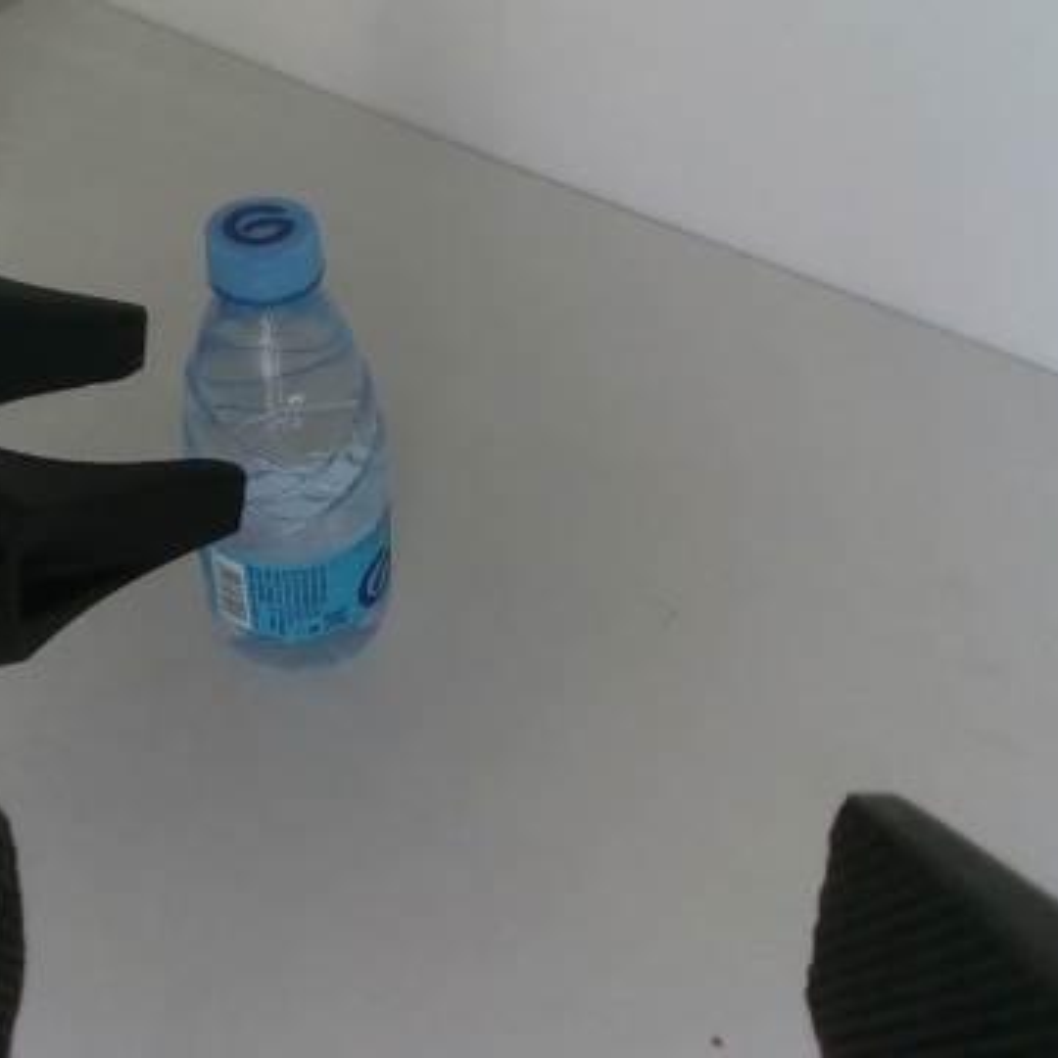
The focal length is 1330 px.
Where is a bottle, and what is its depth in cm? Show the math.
Position in the image: (283, 415)
Opposite edges: (186, 447), (381, 419)
Size in the image = sqrt((381 - 186)^2 + (447 - 419)^2) = 197 px
Actual size: about 5.9 cm
Depth = focal length * actual size / size in the image = 1330 * 5.9 / 197 = 39.8 cm
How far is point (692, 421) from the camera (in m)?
0.545
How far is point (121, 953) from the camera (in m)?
0.390
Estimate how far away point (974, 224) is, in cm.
54.5
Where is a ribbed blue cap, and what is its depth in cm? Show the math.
Position in the image: (265, 230)
Opposite edges: (207, 251), (321, 251)
Size in the image = 321 - 207 = 114 px
Actual size: about 3.1 cm
Depth = focal length * actual size / size in the image = 1330 * 3.1 / 114 = 36.2 cm
